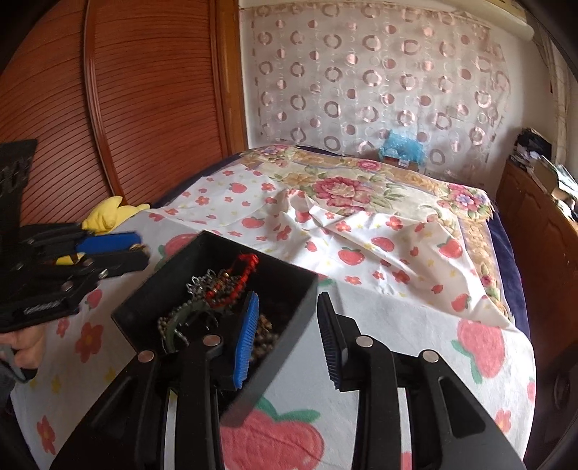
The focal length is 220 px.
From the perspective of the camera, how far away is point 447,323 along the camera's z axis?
0.572 ft

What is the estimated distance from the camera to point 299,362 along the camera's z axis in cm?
16.6

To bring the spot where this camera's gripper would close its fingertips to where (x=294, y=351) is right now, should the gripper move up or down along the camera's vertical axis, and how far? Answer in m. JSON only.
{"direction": "down", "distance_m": 0.055}

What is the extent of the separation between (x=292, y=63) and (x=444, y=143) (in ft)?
4.729

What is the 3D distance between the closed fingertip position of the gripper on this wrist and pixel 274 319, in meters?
0.063

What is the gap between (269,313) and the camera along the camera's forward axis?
0.191m

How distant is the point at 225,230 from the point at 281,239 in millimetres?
176

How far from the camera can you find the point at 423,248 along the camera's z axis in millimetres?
583

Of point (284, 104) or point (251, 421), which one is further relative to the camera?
point (284, 104)

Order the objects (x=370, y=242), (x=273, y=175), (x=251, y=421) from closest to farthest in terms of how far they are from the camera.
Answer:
(x=251, y=421) < (x=370, y=242) < (x=273, y=175)

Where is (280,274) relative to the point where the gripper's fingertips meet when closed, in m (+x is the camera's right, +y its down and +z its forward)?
(-0.007, -0.012, 0.050)

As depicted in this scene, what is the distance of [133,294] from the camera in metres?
0.153

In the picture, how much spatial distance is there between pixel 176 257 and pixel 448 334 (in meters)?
0.275

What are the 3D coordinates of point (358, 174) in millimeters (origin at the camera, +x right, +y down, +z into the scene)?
(360, -354, 1062)

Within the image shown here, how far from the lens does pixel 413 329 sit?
177mm

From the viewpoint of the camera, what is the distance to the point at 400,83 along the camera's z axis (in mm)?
1233

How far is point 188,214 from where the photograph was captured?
680mm

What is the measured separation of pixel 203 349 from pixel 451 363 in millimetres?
208

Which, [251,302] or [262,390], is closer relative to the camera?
[251,302]

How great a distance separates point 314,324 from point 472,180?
200.9 cm

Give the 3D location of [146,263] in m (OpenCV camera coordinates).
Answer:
(-0.106, 0.015, 0.142)

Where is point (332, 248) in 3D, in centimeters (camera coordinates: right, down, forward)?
(13.2, 1.3, 65.4)

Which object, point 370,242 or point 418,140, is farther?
point 418,140

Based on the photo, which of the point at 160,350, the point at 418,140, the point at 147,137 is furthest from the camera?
the point at 418,140

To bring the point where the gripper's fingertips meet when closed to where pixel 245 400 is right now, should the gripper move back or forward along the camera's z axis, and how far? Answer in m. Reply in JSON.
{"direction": "back", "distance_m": 0.020}

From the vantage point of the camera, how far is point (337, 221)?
0.740 metres

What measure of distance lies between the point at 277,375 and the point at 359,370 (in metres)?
0.115
